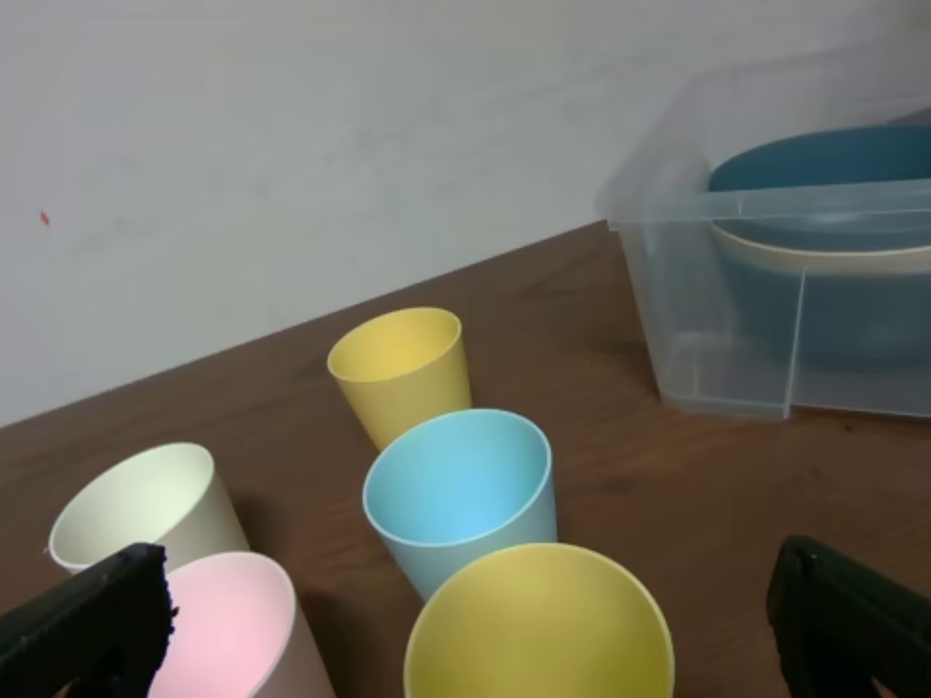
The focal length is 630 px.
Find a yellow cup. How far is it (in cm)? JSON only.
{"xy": [540, 623], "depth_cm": 22.3}
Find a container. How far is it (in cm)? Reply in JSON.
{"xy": [850, 293], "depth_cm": 29.6}
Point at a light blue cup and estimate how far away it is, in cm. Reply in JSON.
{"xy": [458, 495], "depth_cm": 31.0}
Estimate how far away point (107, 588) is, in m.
0.080
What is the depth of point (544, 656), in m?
0.231
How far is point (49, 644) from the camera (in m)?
0.069
